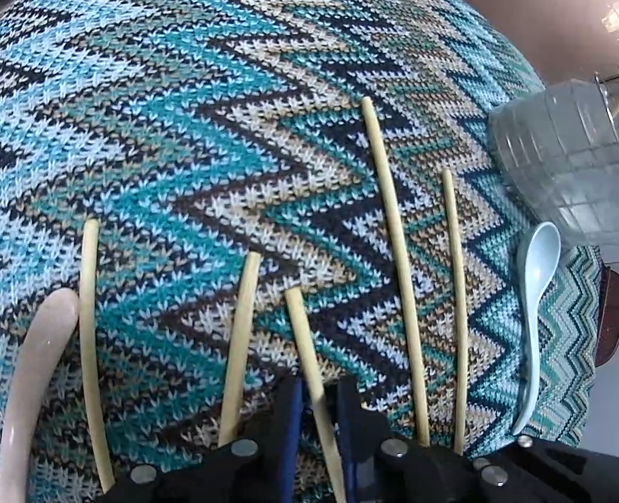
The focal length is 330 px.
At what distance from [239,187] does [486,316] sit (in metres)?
0.15

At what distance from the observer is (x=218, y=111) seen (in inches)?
4.73

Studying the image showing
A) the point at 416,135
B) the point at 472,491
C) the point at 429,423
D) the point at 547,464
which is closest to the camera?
the point at 472,491

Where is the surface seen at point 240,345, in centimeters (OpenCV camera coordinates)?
(-2.4, 3.1, 10.7)

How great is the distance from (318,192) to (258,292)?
48mm

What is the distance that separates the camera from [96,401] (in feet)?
0.27

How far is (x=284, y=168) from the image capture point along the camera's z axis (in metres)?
0.13

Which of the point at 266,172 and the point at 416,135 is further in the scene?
the point at 416,135

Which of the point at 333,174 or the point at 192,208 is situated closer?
the point at 192,208

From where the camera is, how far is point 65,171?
0.301 feet

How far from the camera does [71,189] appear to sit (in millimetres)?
92

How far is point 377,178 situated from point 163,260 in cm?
9.8

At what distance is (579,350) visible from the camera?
246mm

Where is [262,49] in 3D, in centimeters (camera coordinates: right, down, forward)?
(-2.2, -9.6, 13.3)

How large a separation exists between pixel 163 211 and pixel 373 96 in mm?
117

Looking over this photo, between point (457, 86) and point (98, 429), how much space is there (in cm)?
27.3

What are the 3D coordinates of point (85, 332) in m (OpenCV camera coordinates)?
(-0.073, 0.023, 0.086)

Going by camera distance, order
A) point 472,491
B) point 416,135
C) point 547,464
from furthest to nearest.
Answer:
point 416,135 → point 547,464 → point 472,491

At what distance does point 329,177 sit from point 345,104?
0.04 meters

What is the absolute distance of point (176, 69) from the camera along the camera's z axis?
0.12 m

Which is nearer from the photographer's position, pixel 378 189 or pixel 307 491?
pixel 307 491

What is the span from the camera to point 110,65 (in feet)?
0.34

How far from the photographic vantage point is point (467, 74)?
20.7 cm
